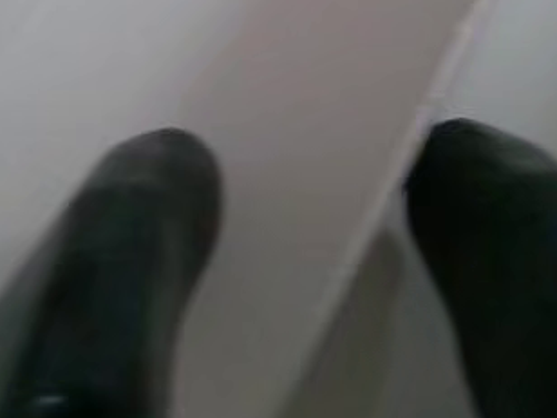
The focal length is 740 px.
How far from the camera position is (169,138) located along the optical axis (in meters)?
0.092

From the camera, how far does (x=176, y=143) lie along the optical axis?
0.090 meters

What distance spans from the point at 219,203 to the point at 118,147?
0.048 feet

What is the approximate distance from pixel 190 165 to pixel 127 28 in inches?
2.54

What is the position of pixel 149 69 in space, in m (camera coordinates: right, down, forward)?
(-0.024, -0.026, 0.134)

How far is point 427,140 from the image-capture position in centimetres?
9.0

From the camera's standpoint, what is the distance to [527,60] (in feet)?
0.377

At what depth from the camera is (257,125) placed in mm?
107

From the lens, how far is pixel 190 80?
13.0cm

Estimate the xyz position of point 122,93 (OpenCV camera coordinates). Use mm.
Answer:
(-29, -21, 132)

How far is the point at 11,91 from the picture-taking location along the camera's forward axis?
0.134 metres

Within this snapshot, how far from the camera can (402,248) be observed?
91 millimetres

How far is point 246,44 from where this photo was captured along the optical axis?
0.130 meters

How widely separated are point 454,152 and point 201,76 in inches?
2.30

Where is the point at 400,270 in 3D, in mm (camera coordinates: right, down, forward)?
(15, 7, 91)
